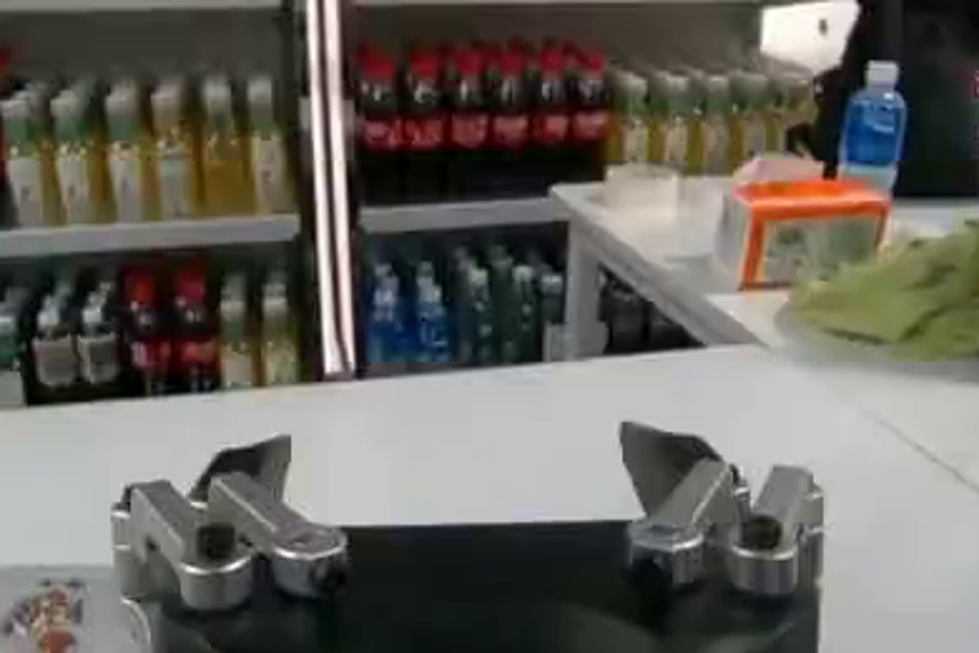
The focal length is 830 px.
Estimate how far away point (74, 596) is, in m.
0.363
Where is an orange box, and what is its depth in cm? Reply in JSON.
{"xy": [802, 227], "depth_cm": 81.4}
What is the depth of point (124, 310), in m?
1.368
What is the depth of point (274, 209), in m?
1.331
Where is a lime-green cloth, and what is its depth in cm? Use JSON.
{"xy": [909, 300], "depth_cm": 68.7}
